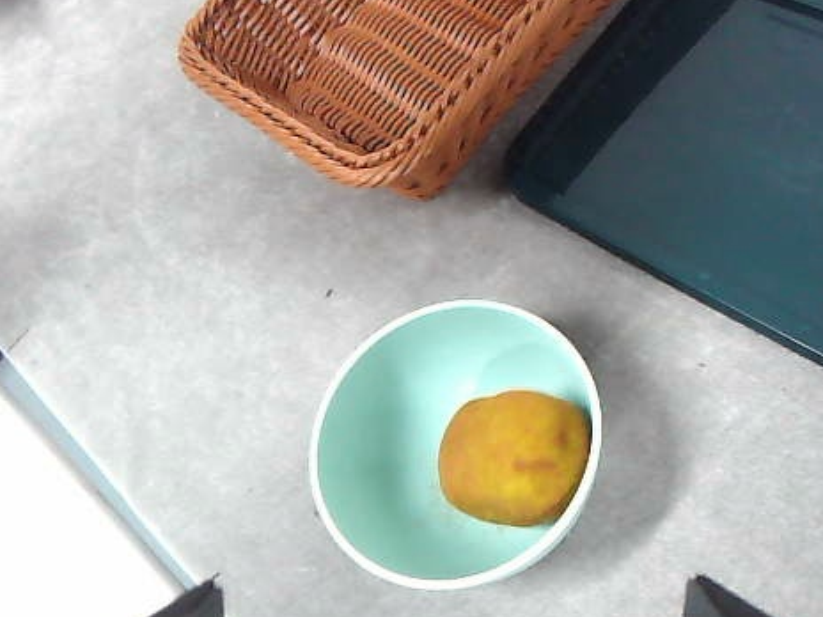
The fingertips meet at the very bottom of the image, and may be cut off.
the basket located at (378, 70) left or right of hand: Left.
end effector to the basket located at (378, 70) axial: 39.5 cm.
the tray located at (795, 185) alignment move from the gripper's centerline: Right: 15.2 cm, then up: 3.7 cm.
the bowl located at (387, 451) camera depth: 35.5 cm.
the bowl located at (387, 451) L-R distance from jaws: Left: 3.0 cm.
